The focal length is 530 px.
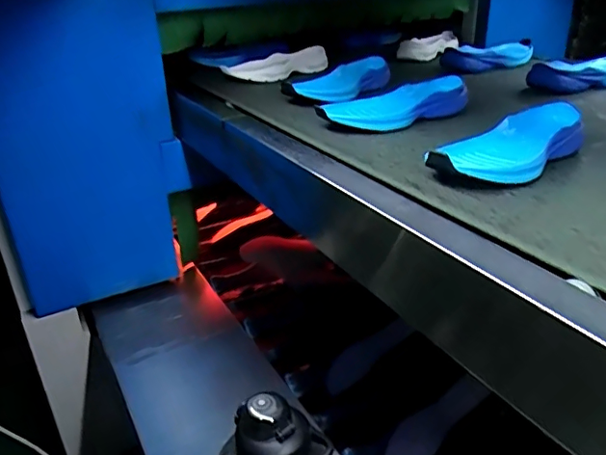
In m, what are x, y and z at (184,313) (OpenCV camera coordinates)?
(-0.237, 0.172, 1.071)

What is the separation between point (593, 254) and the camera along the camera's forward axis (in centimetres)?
42.4

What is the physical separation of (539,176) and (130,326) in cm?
80.9

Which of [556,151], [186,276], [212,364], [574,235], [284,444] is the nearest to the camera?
[574,235]

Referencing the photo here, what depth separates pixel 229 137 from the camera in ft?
2.83

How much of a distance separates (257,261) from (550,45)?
1022mm

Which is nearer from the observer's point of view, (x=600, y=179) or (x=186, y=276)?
(x=600, y=179)

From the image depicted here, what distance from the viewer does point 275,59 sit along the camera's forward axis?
43.96 inches

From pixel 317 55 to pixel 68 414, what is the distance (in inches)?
37.95

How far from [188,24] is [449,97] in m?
0.50

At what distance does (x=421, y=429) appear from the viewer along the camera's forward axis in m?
0.82

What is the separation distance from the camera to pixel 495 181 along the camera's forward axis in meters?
0.55

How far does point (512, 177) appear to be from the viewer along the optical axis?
55.1 cm

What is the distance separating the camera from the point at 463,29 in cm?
144.8

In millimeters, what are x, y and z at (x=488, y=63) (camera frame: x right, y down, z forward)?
(381, -337, 1097)

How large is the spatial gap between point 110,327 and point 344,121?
2.119ft

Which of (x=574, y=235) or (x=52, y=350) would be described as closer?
(x=574, y=235)

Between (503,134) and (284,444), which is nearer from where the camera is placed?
(284,444)

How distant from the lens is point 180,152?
3.525 ft

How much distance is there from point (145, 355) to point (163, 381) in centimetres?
6.1

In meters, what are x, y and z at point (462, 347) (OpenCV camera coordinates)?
(0.205, 0.154, 0.686)

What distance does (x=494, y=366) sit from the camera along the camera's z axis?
69.1 cm

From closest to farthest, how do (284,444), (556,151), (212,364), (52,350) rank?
(284,444) < (556,151) < (212,364) < (52,350)
